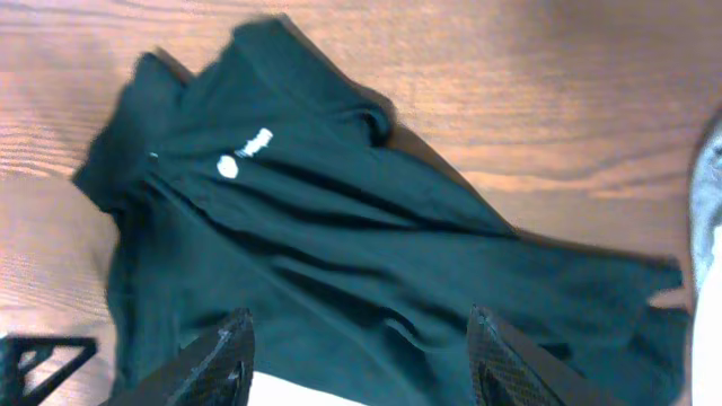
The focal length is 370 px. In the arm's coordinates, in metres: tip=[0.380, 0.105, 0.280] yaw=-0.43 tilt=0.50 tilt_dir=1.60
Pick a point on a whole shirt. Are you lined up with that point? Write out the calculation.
Whole shirt: pixel (337, 248)
Going straight down, the gripper lands at: (424, 239)
Gap right in the picture ≈ -0.093 m
Gap up in the picture ≈ -0.013 m
Picture right, in the arm's axes = (cos(yaw), sin(yaw)) = (cos(-0.43), sin(-0.43)) = (0.909, -0.417)
Picture up, in the arm's axes = (-sin(yaw), cos(yaw)) = (0.417, 0.909)
Move = gap right · picture right + gap up · picture up = -0.093 · (0.909, -0.417) + (-0.013) · (0.417, 0.909) = (-0.090, 0.027) m
Goal = tip + move = (0.380, 0.105) + (-0.090, 0.027) = (0.290, 0.132) m
Distance to move = √((-0.090)² + 0.027²) = 0.094 m
Lined up (within 0.02 m)? 0.094 ≥ 0.02, so no
